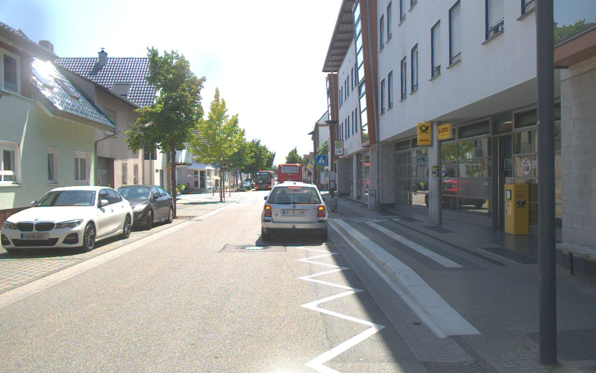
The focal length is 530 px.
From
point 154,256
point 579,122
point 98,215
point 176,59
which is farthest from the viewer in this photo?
point 176,59

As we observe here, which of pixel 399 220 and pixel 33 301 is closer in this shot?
pixel 33 301

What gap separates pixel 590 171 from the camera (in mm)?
7627

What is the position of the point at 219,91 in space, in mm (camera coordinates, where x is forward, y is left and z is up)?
(41362, 6092, 7074)

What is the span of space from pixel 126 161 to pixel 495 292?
28547mm

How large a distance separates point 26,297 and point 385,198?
19227 mm

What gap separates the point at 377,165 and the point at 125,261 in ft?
53.0

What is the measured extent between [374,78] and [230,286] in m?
18.9

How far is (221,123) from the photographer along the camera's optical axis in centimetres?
4131

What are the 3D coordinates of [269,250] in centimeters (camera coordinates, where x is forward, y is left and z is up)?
(1186, 63, -136)

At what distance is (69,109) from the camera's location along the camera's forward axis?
21.1m

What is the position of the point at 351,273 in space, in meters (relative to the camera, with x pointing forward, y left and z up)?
(8.89, -0.90, -1.39)

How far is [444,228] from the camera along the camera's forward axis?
14.8 m

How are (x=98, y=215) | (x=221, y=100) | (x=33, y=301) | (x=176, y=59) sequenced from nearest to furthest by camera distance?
(x=33, y=301) < (x=98, y=215) < (x=176, y=59) < (x=221, y=100)

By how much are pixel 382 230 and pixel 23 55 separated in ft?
46.8

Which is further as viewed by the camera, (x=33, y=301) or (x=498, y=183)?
(x=498, y=183)

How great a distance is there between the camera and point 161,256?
440 inches

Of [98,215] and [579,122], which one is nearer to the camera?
[579,122]

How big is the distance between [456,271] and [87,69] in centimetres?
3981

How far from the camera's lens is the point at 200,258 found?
10710 mm

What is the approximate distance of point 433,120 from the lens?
16.1 meters

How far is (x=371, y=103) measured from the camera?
989 inches

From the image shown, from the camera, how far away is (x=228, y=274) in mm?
8891
